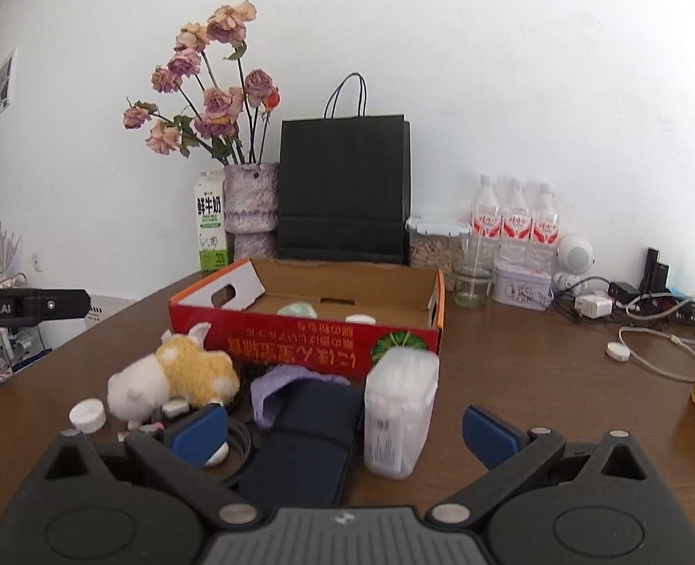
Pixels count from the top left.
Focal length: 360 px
**Question:** What depth does the camera see the milk carton @ (210,223) at? Report lengths in cm. Return JSON.
**Answer:** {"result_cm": 78}

**Question:** Need depth of the red cardboard box @ (307,345) from the camera. Report lengths in cm. Return JSON.
**Answer:** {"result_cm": 38}

**Question:** Is the purple cloth @ (267,387) nearer than 11 cm to the camera or not? Return JSON.
**Answer:** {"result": false}

